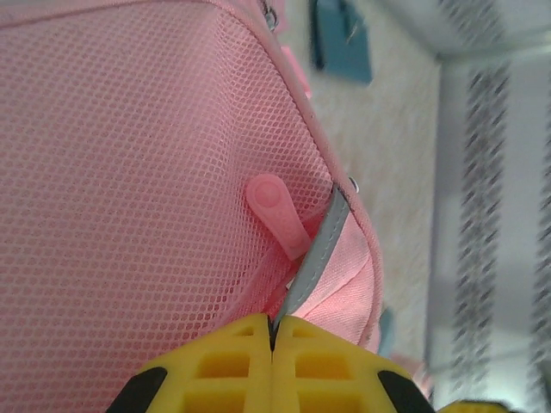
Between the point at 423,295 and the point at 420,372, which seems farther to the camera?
the point at 423,295

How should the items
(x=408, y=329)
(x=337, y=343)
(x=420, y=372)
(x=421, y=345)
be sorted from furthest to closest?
1. (x=421, y=345)
2. (x=408, y=329)
3. (x=420, y=372)
4. (x=337, y=343)

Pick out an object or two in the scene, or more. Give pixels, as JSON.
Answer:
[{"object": "pink zip puller", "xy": [276, 212]}]

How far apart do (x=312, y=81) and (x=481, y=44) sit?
514 millimetres

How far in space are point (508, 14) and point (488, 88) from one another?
0.157 meters

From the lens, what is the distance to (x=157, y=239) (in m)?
0.119

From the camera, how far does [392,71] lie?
49.2 cm

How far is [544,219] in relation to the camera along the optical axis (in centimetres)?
62.7

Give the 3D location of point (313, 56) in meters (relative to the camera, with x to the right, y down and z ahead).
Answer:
(0.044, -0.154, 0.340)

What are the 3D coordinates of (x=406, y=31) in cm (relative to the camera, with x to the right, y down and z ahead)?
(21.6, -28.1, 53.0)

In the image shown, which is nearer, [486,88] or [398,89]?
[398,89]

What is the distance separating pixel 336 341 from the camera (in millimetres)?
75

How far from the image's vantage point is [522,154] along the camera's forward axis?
64.4 cm

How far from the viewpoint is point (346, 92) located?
398 millimetres

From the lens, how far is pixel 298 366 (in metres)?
0.071

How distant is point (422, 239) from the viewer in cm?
64.2

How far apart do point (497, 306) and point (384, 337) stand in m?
0.436

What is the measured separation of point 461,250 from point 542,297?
15.8 cm
